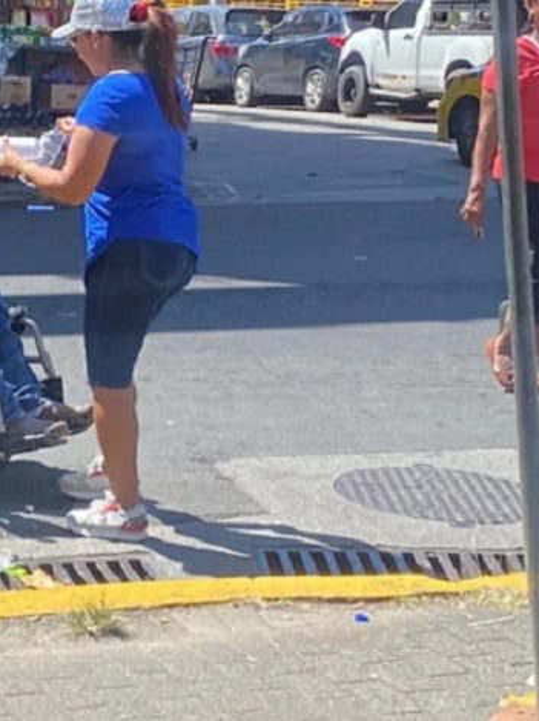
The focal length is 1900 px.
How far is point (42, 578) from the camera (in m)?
5.848
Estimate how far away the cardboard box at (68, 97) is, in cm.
1618.8
